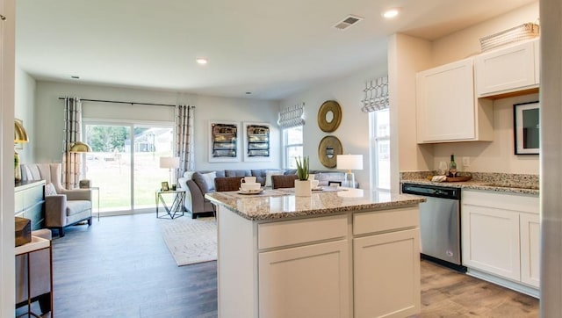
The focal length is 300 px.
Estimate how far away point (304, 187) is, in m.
2.260
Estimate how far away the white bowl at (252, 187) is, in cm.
247.1
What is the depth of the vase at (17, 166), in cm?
396.9
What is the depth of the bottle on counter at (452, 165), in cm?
349.2
